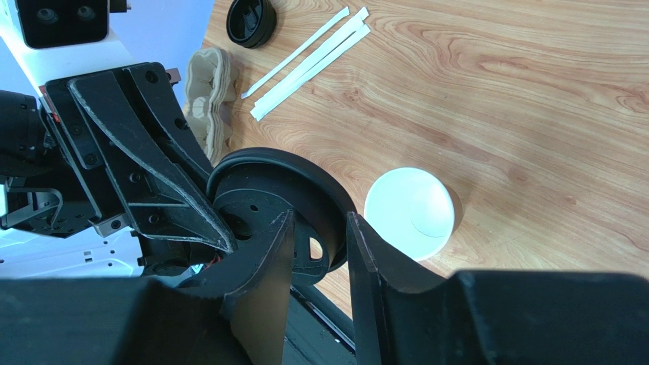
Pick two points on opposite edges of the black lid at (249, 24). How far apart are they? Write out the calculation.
Real size ≈ 8.9 cm
Opposite edges: (226, 24), (276, 24)
Size in pixels = 276 - 226 = 50 px
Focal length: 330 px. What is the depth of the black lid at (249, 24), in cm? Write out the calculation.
Depth = focal length × real size / size in pixels = 330 × 8.9 / 50 = 58.7 cm
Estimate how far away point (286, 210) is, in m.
0.159
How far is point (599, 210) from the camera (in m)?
0.294
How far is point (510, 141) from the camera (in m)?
0.339
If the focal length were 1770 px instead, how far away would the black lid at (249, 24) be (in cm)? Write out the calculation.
Depth = focal length × real size / size in pixels = 1770 × 8.9 / 50 = 315.1 cm
